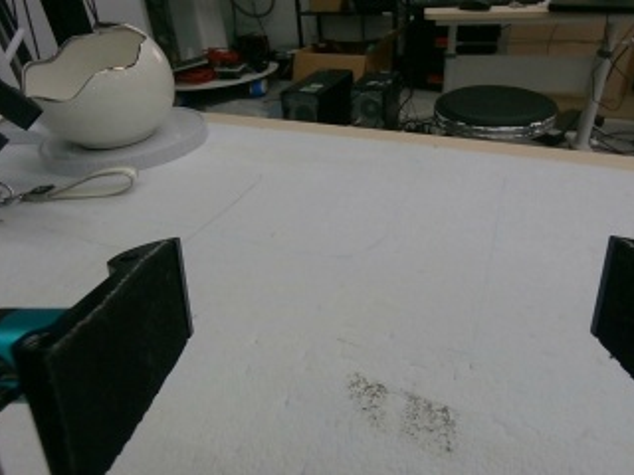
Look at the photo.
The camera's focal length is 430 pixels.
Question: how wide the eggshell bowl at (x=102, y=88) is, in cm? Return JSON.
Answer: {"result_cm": 12.6}

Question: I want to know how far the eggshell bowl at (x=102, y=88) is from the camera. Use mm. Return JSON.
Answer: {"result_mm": 373}

